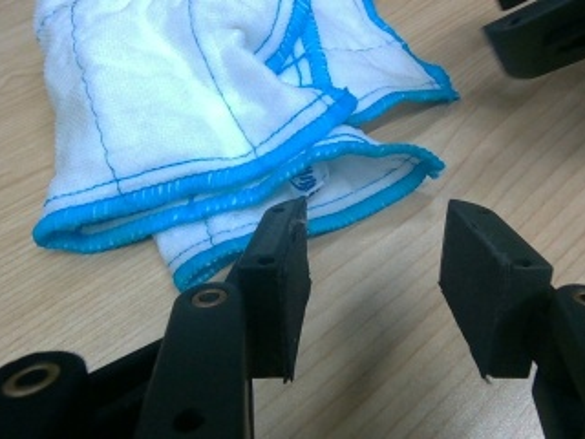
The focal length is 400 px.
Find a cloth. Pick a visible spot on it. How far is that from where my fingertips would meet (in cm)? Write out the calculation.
Where the fingertips would meet: pixel (375, 226), depth: about 11.2 cm
Cloth: pixel (209, 92), depth: about 14.5 cm
Forward = object depth - fingertip depth = 14.5 - 11.2 = 3.3 cm
Right of the fingertips: about -5.8 cm
Down from the fingertips: about -4.9 cm
Total distance = sqrt(forward^2 + right^2 + down^2) = sqrt(3.3^2 + (-5.8)^2 + (-4.9)^2) = 8.3 cm
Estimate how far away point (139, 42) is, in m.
0.142
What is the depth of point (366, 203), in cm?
14.8
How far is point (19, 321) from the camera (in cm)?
12.9
